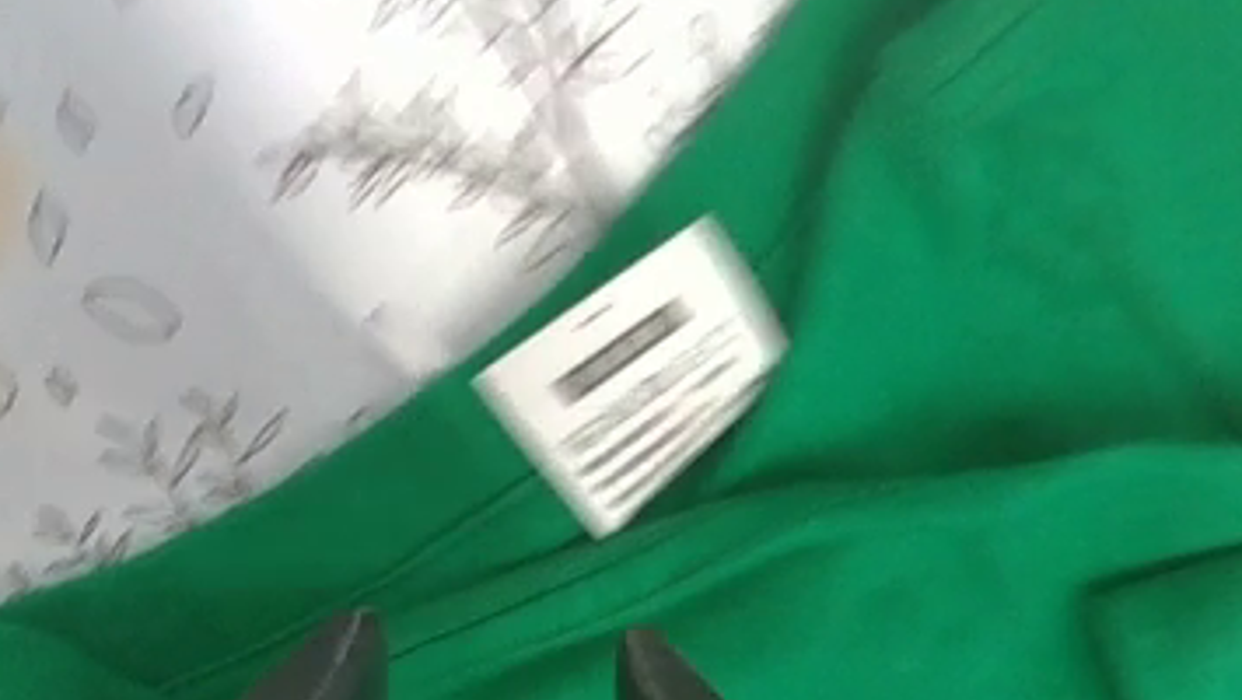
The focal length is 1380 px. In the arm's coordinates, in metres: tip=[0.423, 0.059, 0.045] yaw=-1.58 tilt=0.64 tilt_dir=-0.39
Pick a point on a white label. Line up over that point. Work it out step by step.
White label: at (648, 369)
Where the gripper would land: (439, 578)
Error right in the picture: about 0.027 m
Error up in the picture: about 0.025 m
Picture right, in the arm's axes = (cos(yaw), sin(yaw)) = (cos(-1.58), sin(-1.58)) = (-0.009, -1.000)
Picture up, in the arm's axes = (-sin(yaw), cos(yaw)) = (1.000, -0.009)
Move = error right * picture right + error up * picture up = 0.027 * (-0.009, -1.000) + 0.025 * (1.000, -0.009) = (0.025, -0.027) m
Target = tip + move = (0.423, 0.059) + (0.025, -0.027) = (0.448, 0.032) m
Distance to move = sqrt(0.025^2 + (-0.027)^2) = 0.037 m
Lined up already (within 0.02 m)? 0.037 >= 0.02, so no
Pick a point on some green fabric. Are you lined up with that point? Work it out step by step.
Green fabric: at (1170, 526)
Where the gripper would land: (439, 578)
Error right in the picture: about 0.101 m
Error up in the picture: about 0.001 m
Picture right, in the arm's axes = (cos(yaw), sin(yaw)) = (cos(-1.58), sin(-1.58)) = (-0.009, -1.000)
Picture up, in the arm's axes = (-sin(yaw), cos(yaw)) = (1.000, -0.009)
Move = error right * picture right + error up * picture up = 0.101 * (-0.009, -1.000) + 0.001 * (1.000, -0.009) = (0.000, -0.101) m
Target = tip + move = (0.423, 0.059) + (0.000, -0.101) = (0.423, -0.042) m
Distance to move = sqrt(0.000^2 + (-0.101)^2) = 0.101 m
Lined up (within 0.02 m)? 0.101 >= 0.02, so no
